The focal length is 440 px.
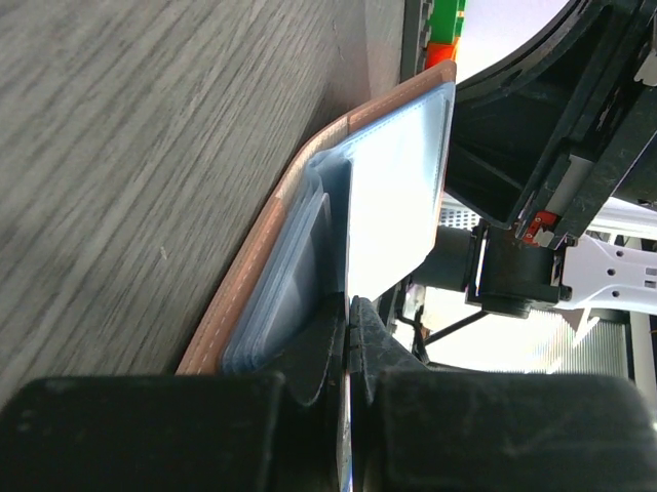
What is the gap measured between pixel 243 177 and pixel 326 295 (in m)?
0.05

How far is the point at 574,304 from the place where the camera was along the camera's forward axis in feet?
1.20

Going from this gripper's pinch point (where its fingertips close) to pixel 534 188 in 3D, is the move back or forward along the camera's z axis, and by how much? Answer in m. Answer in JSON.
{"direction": "forward", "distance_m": 0.029}

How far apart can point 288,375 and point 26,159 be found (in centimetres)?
5.1

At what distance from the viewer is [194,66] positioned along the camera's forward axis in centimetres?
7.8

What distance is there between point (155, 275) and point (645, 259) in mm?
398

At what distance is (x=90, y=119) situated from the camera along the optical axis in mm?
59

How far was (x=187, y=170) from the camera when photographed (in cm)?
8.1

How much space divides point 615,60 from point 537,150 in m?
0.05

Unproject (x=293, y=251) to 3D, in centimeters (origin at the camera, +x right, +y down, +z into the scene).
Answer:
(-0.9, 0.1, 11.2)

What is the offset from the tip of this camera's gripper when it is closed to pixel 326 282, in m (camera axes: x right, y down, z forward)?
(-0.006, -0.008, -0.015)

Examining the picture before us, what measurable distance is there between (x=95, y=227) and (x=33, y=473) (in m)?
0.04

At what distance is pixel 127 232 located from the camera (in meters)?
0.07

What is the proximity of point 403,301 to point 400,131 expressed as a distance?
11.82 inches

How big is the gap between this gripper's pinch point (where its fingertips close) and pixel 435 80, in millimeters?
89

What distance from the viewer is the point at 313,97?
0.448 ft

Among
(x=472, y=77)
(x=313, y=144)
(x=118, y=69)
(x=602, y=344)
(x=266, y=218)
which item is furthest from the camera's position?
(x=602, y=344)

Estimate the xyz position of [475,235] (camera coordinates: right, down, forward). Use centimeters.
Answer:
(14.2, -1.0, 41.9)

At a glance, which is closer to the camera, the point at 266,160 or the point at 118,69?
the point at 118,69

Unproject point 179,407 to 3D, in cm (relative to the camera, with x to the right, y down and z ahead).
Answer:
(-1.1, 1.2, 3.3)

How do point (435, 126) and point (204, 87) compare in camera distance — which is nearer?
point (204, 87)

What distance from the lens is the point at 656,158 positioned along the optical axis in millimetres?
146

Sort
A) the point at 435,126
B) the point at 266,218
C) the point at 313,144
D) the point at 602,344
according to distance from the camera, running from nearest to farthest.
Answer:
the point at 266,218 → the point at 313,144 → the point at 435,126 → the point at 602,344

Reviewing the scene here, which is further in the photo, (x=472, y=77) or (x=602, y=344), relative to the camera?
(x=602, y=344)

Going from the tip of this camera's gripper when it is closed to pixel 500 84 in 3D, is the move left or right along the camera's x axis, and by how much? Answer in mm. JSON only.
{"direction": "right", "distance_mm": 61}

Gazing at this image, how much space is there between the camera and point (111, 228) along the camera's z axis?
2.57 inches

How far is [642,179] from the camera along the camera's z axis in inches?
6.04
